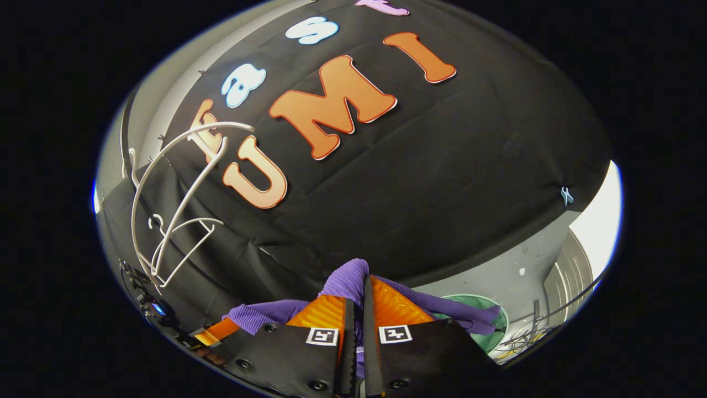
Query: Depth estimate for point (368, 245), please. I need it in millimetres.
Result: 865 millimetres.
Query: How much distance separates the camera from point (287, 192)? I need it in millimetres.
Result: 711 millimetres.
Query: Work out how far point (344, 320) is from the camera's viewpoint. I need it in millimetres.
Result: 77 millimetres.
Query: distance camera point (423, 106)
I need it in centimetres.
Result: 50.5 centimetres.
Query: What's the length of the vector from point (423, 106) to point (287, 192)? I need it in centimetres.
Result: 66.1 centimetres.
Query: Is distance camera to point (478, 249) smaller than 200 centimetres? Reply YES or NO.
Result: YES.
